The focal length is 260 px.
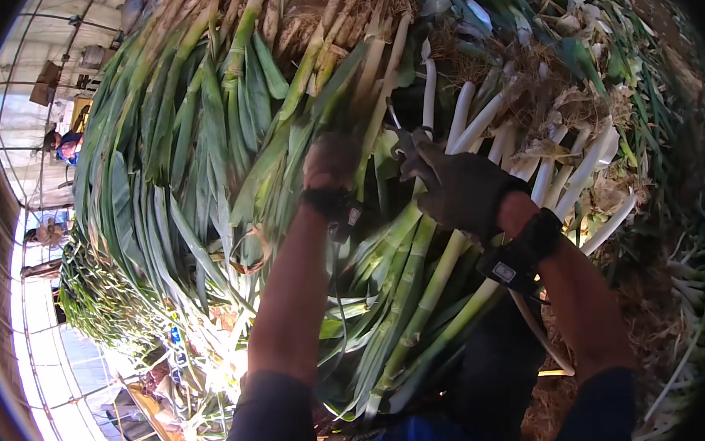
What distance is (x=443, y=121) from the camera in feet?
1.442

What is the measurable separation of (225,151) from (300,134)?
0.133 metres

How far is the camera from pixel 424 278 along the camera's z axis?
1.216 ft

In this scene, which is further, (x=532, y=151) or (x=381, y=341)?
(x=381, y=341)

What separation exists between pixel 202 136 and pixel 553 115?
57.3 cm

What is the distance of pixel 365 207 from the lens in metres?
0.462

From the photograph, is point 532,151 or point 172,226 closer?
point 532,151

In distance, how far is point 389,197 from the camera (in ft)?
1.461

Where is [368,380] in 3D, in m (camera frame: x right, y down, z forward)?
(0.025, 0.265, 0.363)

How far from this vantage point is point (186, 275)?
455mm

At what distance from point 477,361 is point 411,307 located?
134 mm

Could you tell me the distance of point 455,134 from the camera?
366 mm

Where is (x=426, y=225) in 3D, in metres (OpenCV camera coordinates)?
(0.111, 0.008, 0.373)

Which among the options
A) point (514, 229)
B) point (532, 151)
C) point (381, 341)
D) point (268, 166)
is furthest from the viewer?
point (268, 166)

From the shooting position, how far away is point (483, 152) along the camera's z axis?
37.0 centimetres

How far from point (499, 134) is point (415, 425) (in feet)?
1.432

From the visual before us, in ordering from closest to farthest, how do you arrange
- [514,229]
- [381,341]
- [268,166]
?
[514,229] → [381,341] → [268,166]

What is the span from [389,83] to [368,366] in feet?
1.623

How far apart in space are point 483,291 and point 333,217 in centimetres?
23.2

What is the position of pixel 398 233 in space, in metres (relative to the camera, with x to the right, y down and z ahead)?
(0.068, 0.019, 0.375)

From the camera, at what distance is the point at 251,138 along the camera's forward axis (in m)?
0.420

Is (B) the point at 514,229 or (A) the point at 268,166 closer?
(B) the point at 514,229

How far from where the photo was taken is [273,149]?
40.9 centimetres
